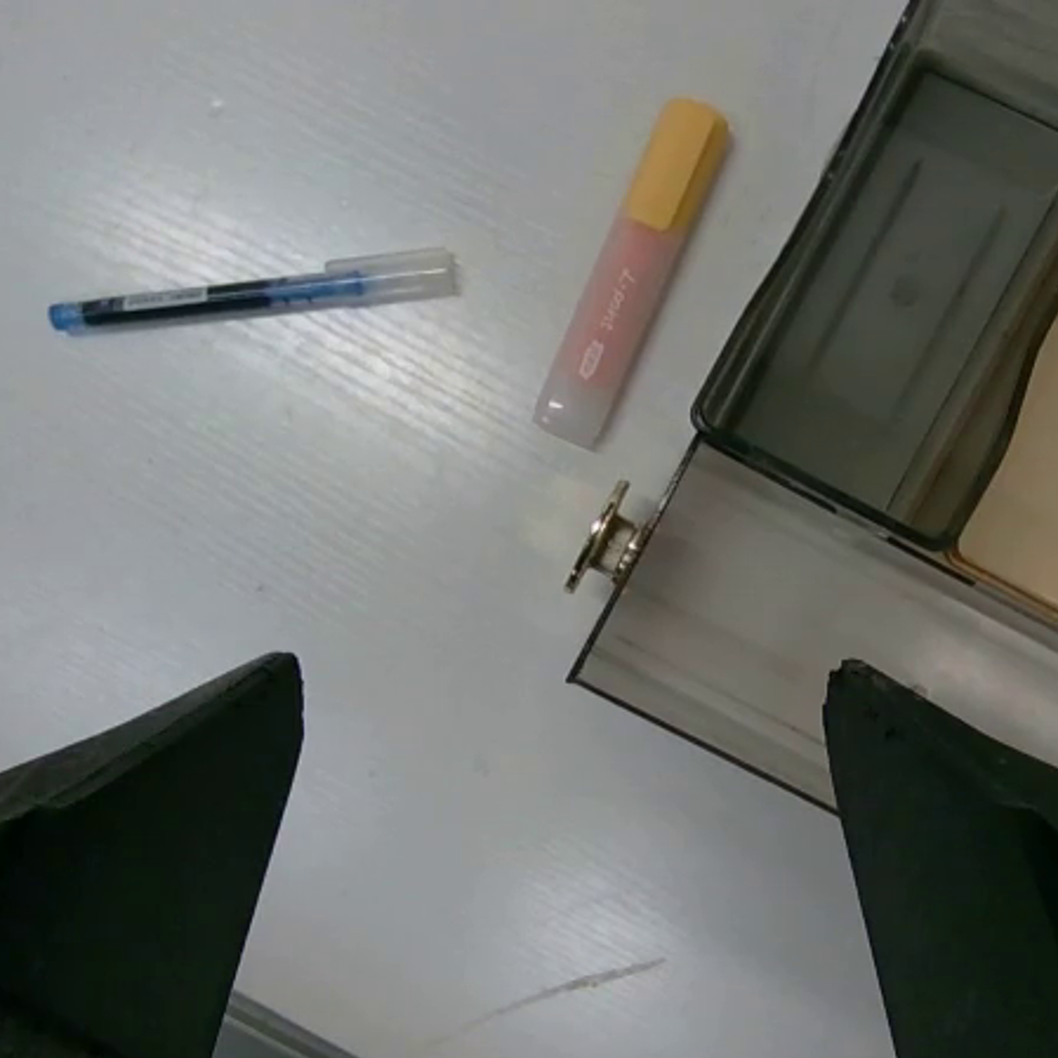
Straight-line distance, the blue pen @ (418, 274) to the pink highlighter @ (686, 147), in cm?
around 9.9 cm
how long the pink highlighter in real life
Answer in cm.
around 11.7 cm
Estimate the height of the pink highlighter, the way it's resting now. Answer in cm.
around 1.6 cm
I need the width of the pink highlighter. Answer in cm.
around 2.3 cm
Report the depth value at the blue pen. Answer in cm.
around 31.9 cm
